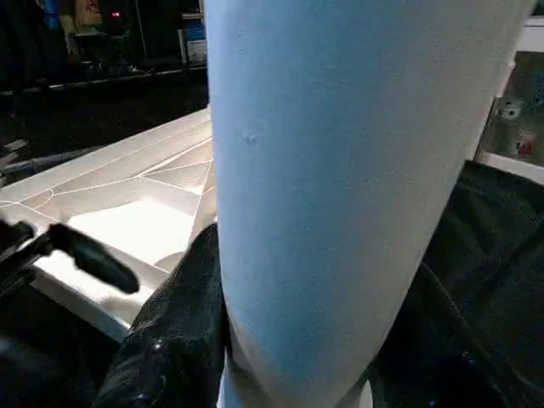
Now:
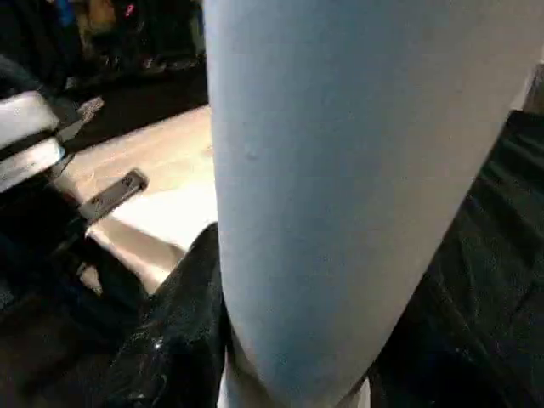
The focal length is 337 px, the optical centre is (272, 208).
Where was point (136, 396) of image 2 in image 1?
on the gripper
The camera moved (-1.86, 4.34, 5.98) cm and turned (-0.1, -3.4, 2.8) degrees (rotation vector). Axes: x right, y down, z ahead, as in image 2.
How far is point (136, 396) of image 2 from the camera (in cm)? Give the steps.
Same point in image 1: it moves with the camera, so can't triangulate
Estimated depth ≈ 5.1 cm
